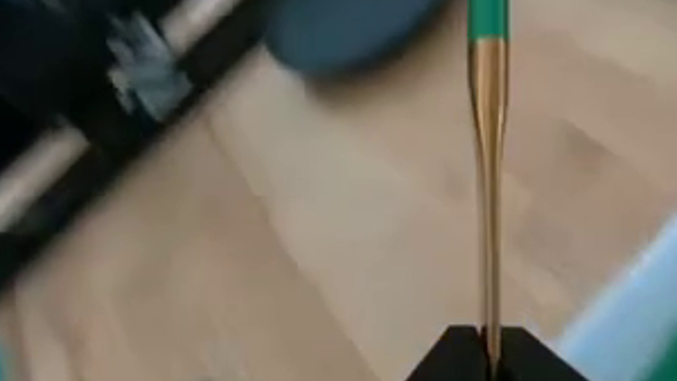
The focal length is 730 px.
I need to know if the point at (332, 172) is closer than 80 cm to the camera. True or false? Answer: true
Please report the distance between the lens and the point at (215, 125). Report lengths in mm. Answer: about 672 mm
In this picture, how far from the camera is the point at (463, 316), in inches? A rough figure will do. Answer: about 16 in
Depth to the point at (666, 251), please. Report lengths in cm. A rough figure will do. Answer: about 30 cm
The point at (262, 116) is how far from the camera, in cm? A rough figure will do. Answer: about 64 cm
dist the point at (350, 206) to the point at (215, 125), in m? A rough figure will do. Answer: about 0.21 m
